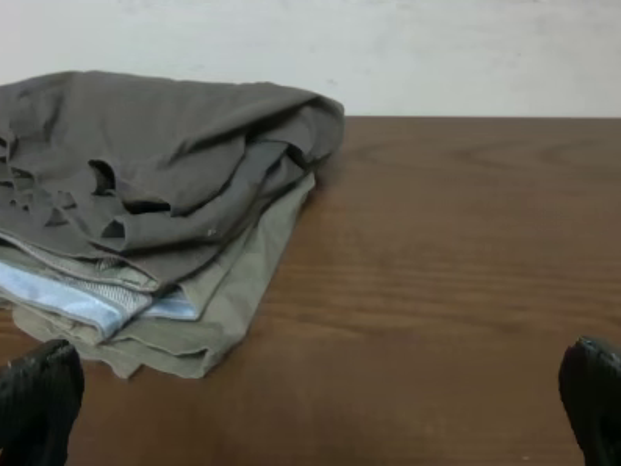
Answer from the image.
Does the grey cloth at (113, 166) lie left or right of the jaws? left
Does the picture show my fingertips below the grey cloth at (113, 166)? yes
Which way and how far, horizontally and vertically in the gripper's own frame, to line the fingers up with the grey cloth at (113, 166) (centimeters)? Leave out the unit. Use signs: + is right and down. [-12.7, 5.2]
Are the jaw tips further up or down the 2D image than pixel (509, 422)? up
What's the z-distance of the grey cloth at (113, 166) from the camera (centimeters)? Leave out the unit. 30.5
